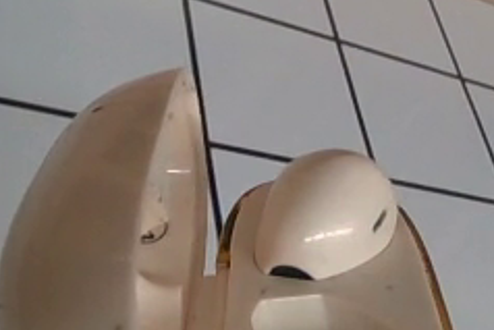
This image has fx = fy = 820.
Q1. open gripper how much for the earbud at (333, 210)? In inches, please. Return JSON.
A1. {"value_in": 0.6}

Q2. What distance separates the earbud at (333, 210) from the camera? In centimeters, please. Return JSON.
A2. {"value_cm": 8.6}

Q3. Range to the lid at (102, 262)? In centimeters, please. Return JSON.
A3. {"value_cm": 6.3}

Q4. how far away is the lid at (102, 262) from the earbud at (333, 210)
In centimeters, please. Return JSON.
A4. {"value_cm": 3.0}

